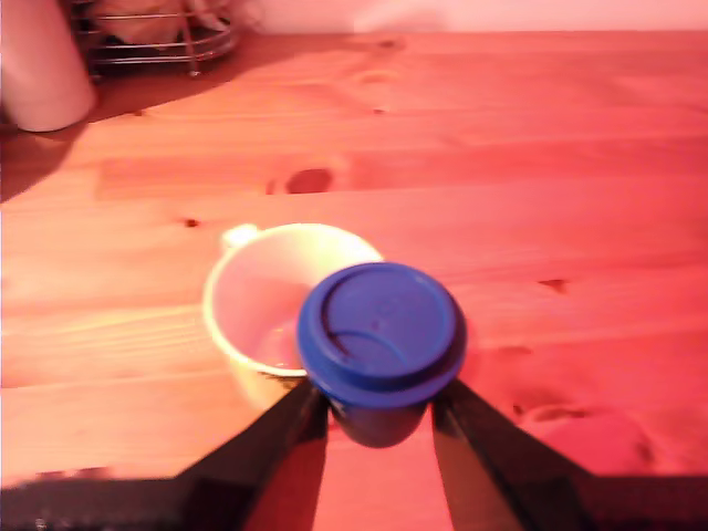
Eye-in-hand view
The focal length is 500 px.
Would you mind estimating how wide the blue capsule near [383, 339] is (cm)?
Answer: Around 3.1 centimetres across.
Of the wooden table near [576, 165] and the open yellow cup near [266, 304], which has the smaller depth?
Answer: The open yellow cup is closer.
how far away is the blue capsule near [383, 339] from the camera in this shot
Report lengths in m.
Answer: Somewhere near 0.095 metres.
